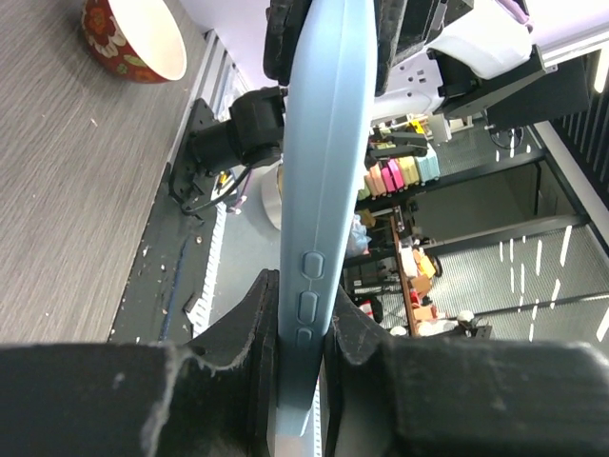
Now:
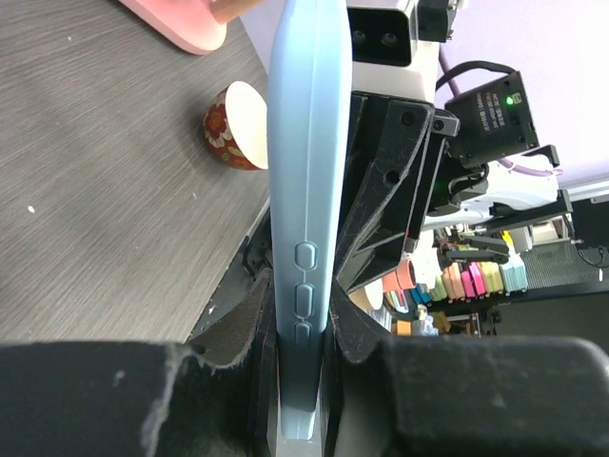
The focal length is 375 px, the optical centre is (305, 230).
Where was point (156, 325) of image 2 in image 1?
[84, 281]
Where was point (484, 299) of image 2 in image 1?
[403, 191]
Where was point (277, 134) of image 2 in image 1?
moved
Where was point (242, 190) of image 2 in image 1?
[151, 110]
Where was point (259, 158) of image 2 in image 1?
[165, 68]
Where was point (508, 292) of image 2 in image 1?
[423, 182]
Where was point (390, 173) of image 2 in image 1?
hidden
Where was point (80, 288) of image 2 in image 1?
out of view
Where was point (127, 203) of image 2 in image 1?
[4, 141]
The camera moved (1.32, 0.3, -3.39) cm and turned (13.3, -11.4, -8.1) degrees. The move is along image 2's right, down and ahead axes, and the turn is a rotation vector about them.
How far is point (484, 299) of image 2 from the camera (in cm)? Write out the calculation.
Match in image 1: (403, 191)
Lens distortion: small
With the camera's turn undone = (403, 191) rotated by (-13.3, 11.4, 8.1) degrees = (488, 300)
Parallax in x = 488 - 484 = 4 px, too small to triangulate
Estimated depth ≈ 483.2 cm
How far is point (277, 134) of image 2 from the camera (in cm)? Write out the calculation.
Match in image 1: it moved, so can't triangulate
Estimated depth ≈ 6.3 cm
